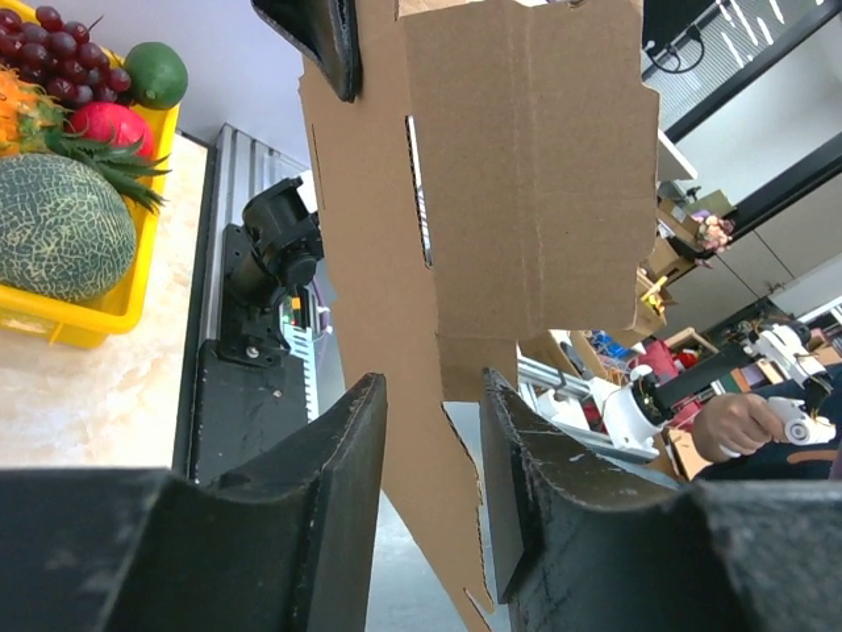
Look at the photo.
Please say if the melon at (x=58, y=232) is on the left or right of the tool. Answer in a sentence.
The side of the gripper that the melon at (x=58, y=232) is on is the left.
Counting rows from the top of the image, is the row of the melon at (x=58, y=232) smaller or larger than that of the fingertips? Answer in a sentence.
The row number is smaller for the melon at (x=58, y=232).
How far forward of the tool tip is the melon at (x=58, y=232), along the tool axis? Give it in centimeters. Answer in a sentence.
Along the gripper's pointing direction, the melon at (x=58, y=232) lies ahead of the fingertips by 19.4cm.
